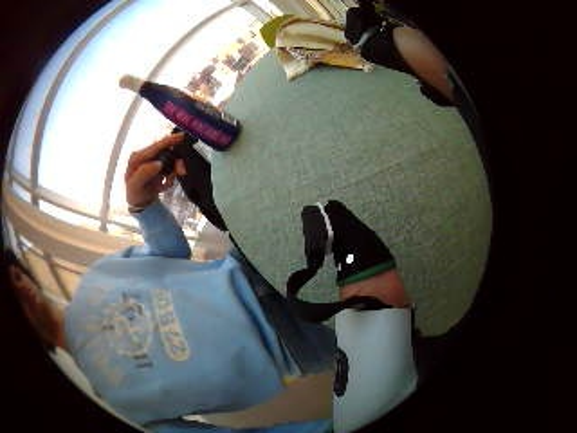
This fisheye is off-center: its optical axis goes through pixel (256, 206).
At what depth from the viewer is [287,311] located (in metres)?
0.196

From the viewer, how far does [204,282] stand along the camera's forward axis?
9.41 inches

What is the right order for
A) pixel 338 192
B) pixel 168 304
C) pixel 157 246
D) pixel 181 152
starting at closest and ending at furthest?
pixel 338 192
pixel 168 304
pixel 157 246
pixel 181 152

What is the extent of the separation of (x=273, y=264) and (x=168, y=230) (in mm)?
270

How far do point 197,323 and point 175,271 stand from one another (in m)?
0.135

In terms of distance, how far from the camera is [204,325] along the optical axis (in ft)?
0.521

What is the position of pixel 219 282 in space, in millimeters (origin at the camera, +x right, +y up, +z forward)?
(-71, -145, 242)

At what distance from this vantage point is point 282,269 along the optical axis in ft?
0.495

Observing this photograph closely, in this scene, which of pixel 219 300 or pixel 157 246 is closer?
pixel 219 300

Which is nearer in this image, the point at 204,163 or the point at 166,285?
the point at 166,285

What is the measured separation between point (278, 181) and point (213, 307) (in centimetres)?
22.2

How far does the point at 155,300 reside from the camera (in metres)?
0.179

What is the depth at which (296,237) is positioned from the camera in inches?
5.84

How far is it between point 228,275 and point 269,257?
0.449 ft

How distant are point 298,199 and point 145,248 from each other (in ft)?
1.295

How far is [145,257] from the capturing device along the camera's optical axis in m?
0.278

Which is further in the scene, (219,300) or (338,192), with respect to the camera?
(219,300)

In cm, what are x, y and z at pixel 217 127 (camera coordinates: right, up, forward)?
(-7.9, 16.2, 25.4)

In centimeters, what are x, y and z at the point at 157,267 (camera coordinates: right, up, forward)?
(-21.9, -13.7, 25.4)

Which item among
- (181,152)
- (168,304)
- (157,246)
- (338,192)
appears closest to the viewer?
(338,192)

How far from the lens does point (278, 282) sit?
0.491 ft

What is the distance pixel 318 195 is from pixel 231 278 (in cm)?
22.0

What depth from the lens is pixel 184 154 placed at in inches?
26.14
